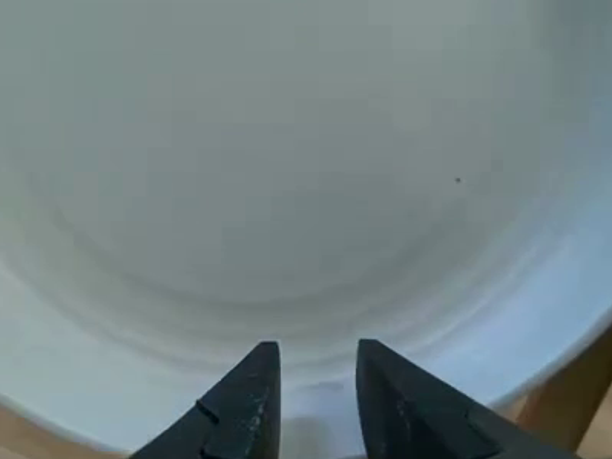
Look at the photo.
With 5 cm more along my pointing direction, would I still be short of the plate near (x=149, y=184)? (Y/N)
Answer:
N.
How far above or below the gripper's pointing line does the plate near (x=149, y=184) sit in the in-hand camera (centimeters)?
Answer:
Should be 3.3 cm up.
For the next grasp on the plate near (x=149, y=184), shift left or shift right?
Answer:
Left, I think.
